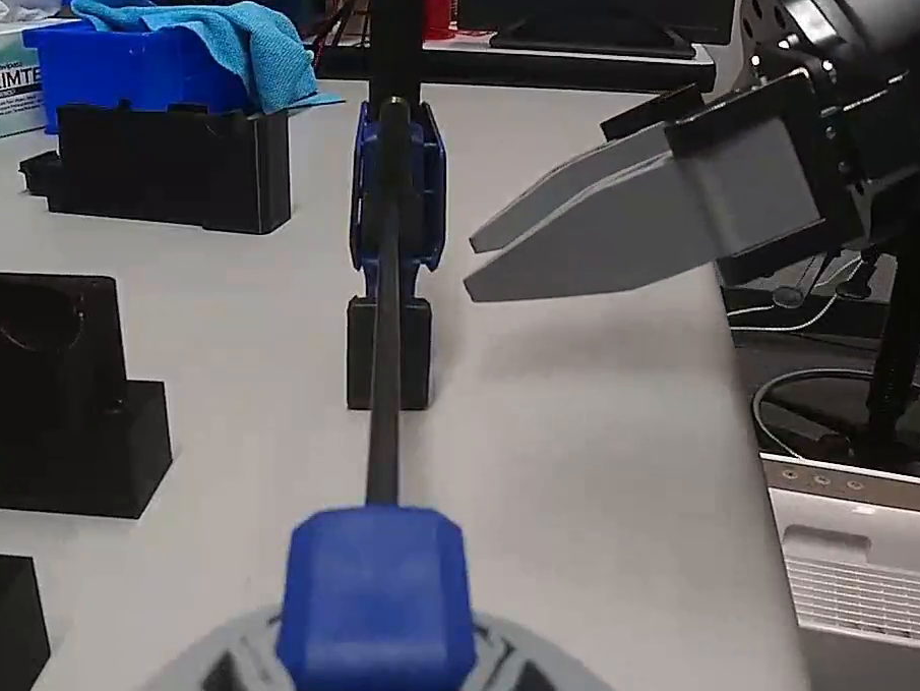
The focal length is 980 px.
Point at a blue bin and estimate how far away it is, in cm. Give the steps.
Location: (86, 65)
Edge pixels: (42, 79), (213, 59)
Size in the image = sqrt((213 - 42)^2 + (79 - 59)^2) = 172 px
Real size ≈ 12.4 cm
Depth = focal length * real size / size in the image = 980 * 12.4 / 172 = 70.7 cm
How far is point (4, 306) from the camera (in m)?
0.258
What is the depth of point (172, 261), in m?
0.460
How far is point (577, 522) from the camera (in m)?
0.266
